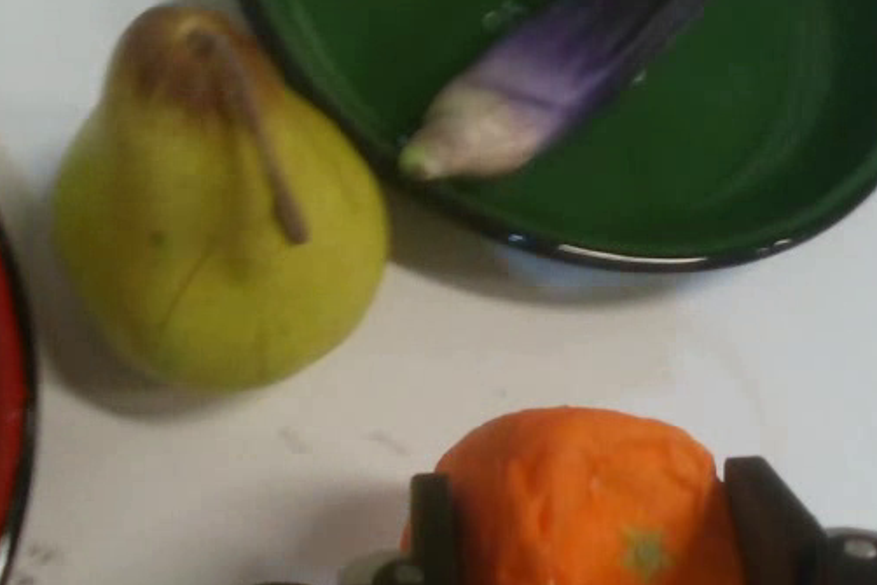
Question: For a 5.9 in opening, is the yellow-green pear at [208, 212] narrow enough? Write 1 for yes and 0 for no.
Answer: 1

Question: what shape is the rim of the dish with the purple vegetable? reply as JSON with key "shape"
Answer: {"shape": "round"}

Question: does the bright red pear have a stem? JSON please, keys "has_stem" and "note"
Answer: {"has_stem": true, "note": "the pear is yellow-green, not bright red"}

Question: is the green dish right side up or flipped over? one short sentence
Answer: The green dish is right side up.

